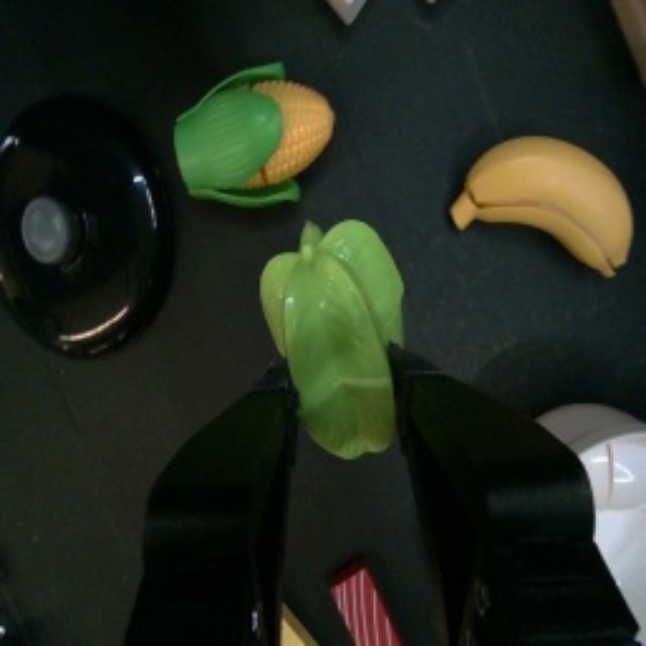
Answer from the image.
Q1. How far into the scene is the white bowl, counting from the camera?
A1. 194 mm

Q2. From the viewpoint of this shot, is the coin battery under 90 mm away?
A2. I can't spot any coin battery.

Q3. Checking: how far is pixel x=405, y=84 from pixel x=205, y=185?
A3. 113 mm

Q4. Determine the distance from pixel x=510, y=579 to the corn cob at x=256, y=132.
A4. 164 mm

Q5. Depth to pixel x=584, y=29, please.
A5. 210 mm

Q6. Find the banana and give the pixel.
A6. x=551, y=198

